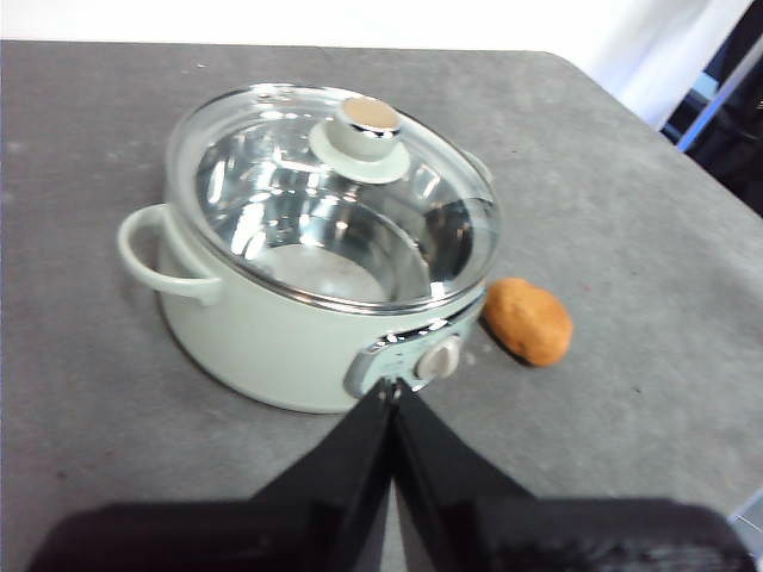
Prompt: Give the lateral move that would center the gripper on the orange-brown rounded potato @ <522, 312>. No need to be exact.
Response: Right by 12 cm

Prompt: Along the gripper's forward direction, how far do the fingertips have left to the lid @ <266, 161>? No need to be exact.
Response: 33 cm

Prompt: Would a 93 cm advance of the TCP along its approach vector fall short of the pot @ <327, 229>?
Response: Nope

Prompt: Determine if the end effector, advanced 20 cm along its pointing direction, would still be short of the orange-brown rounded potato @ <522, 312>.
Response: Yep

Prompt: What horizontal-and-vertical displacement aligns the gripper with the lid @ <266, 161>? No need to be exact.
Response: Left by 10 cm and up by 1 cm

Prompt: I'm aiming for the pot @ <327, 229>: left or right from here?
Response: Left

